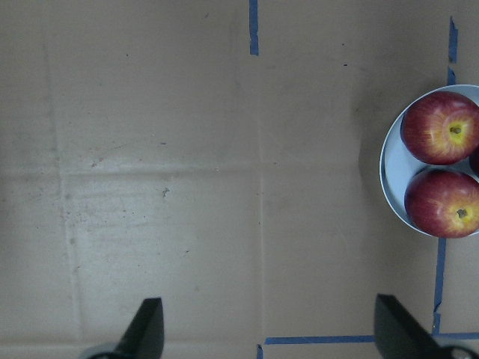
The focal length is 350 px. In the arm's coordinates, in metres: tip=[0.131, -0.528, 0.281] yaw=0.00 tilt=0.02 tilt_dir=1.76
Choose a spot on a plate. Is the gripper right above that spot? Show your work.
Plate: at (400, 166)
Spot straight below the gripper: (253, 208)
Gap right in the picture ≈ 0.177 m
Gap up in the picture ≈ 0.049 m
Picture right, in the arm's axes = (cos(yaw), sin(yaw)) = (cos(0.00), sin(0.00)) = (1.000, 0.000)
Picture up, in the arm's axes = (-sin(yaw), cos(yaw)) = (0.000, 1.000)
Move = gap right * picture right + gap up * picture up = 0.177 * (1.000, 0.000) + 0.049 * (0.000, 1.000) = (0.177, 0.049) m
Goal = tip + move = (0.131, -0.528) + (0.177, 0.049) = (0.308, -0.479) m
Length of the move = sqrt(0.177^2 + 0.049^2) = 0.184 m
Lined up (within 0.02 m)? 0.184 >= 0.02, so no
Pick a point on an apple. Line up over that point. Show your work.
Apple: at (439, 125)
Spot straight below the gripper: (253, 208)
Gap right in the picture ≈ 0.189 m
Gap up in the picture ≈ 0.093 m
Picture right, in the arm's axes = (cos(yaw), sin(yaw)) = (cos(0.00), sin(0.00)) = (1.000, 0.000)
Picture up, in the arm's axes = (-sin(yaw), cos(yaw)) = (0.000, 1.000)
Move = gap right * picture right + gap up * picture up = 0.189 * (1.000, 0.000) + 0.093 * (0.000, 1.000) = (0.189, 0.093) m
Goal = tip + move = (0.131, -0.528) + (0.189, 0.093) = (0.320, -0.435) m
Length of the move = sqrt(0.189^2 + 0.093^2) = 0.211 m
Lined up to begin with (within 0.02 m)? 0.211 >= 0.02, so no
